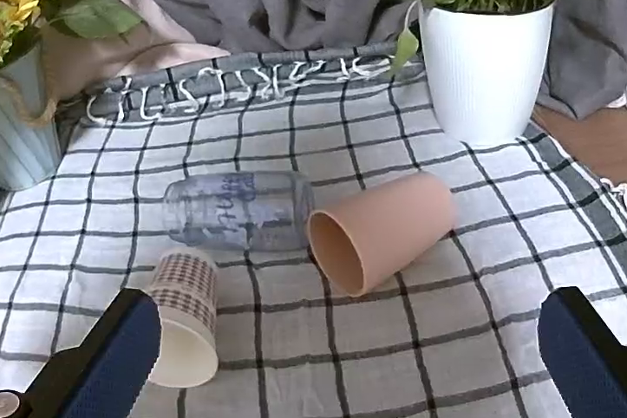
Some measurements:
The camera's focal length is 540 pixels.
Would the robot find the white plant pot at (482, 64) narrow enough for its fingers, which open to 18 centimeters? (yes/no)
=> Yes.
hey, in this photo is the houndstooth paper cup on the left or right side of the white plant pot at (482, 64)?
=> left
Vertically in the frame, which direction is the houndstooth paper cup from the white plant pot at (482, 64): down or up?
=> down
